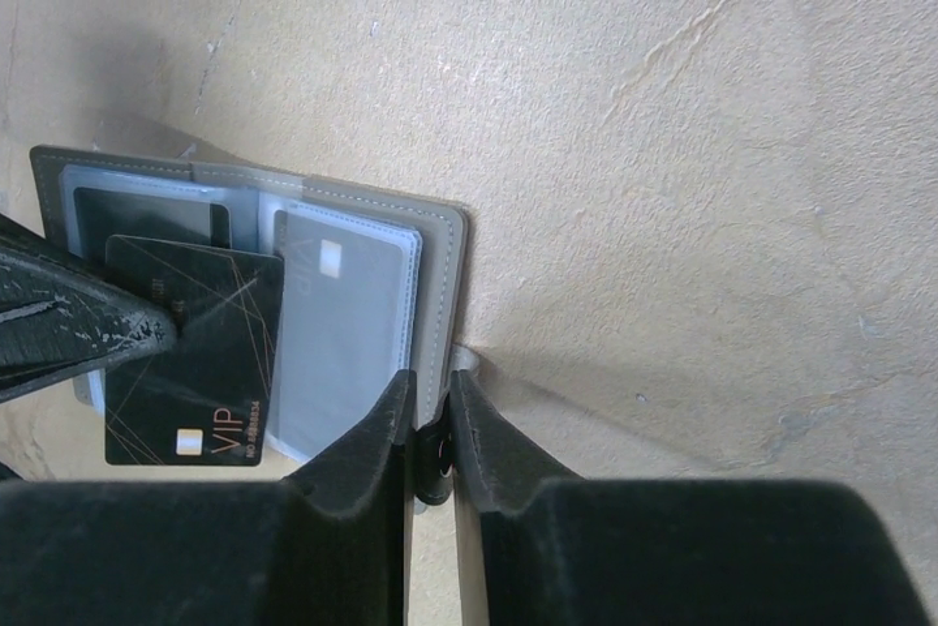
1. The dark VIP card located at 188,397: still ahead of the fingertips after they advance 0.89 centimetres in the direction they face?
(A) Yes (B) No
A
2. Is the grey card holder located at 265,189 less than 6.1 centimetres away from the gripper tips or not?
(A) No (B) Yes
A
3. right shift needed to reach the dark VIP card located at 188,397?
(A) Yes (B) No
B
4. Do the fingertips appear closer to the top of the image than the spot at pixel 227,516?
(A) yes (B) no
A
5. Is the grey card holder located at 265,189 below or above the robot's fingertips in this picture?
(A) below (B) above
B
